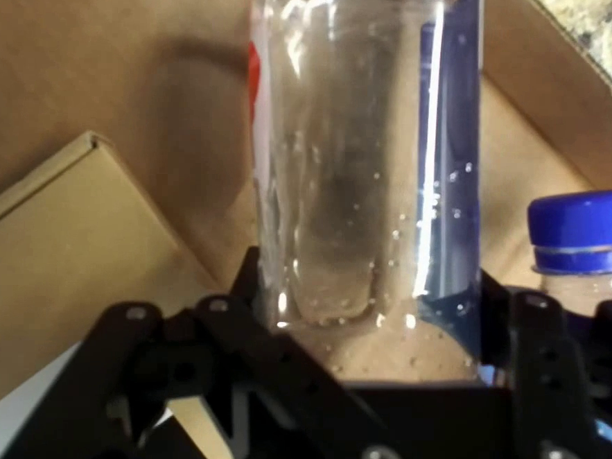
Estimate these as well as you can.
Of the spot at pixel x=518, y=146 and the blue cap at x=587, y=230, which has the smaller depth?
The blue cap at x=587, y=230

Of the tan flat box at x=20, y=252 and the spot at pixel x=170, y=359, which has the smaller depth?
The spot at pixel x=170, y=359

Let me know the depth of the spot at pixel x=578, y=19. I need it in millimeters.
Roughly 196 millimeters

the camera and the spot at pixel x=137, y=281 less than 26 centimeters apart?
Yep

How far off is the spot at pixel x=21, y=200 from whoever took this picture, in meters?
Roughly 0.150 meters

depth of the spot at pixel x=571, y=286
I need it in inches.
Roughly 6.2 inches

